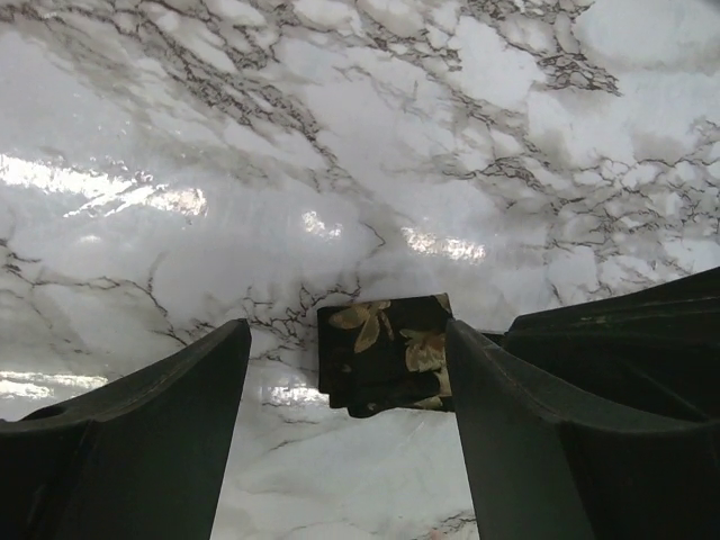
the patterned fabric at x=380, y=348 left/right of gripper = right
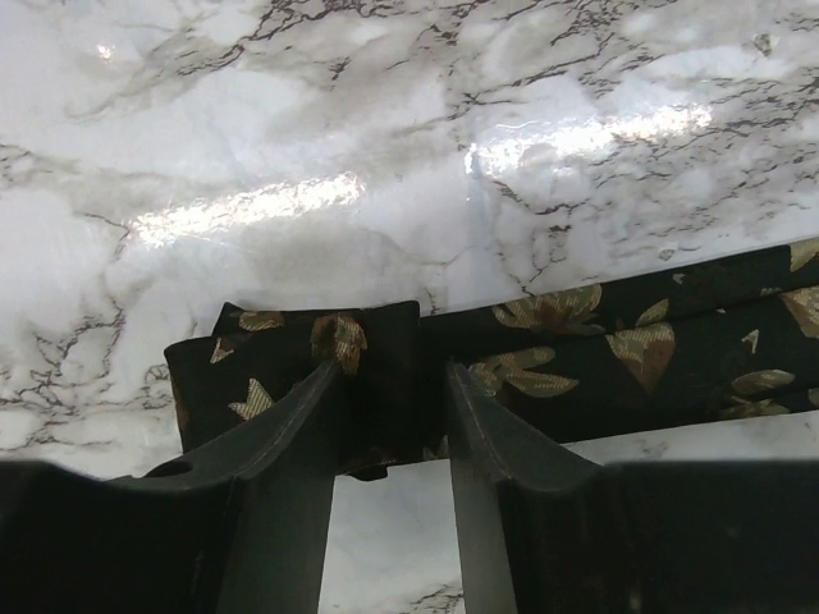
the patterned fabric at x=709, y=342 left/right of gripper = right
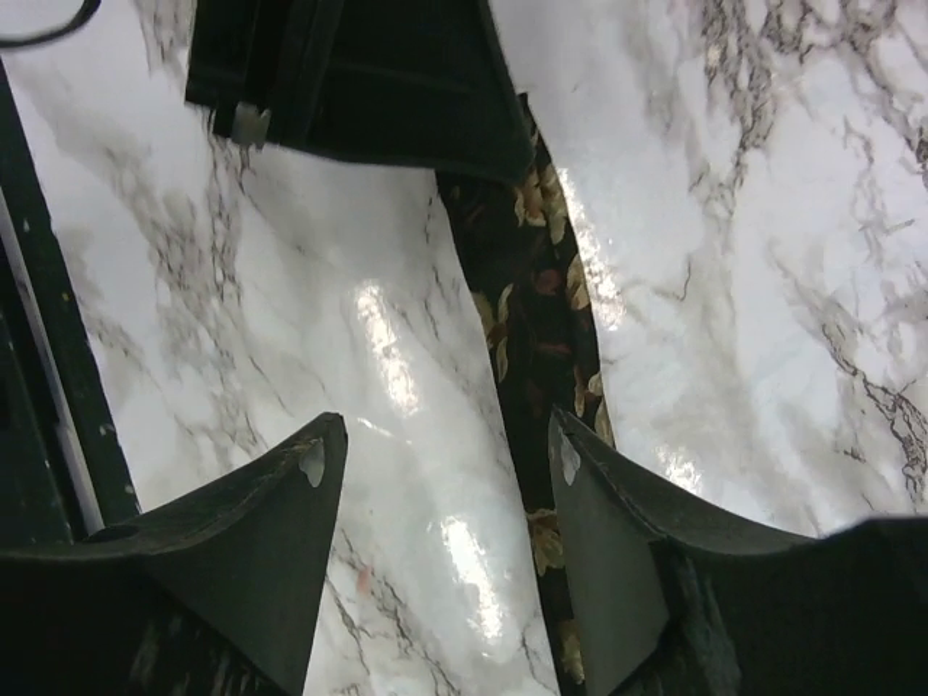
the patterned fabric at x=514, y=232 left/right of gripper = right
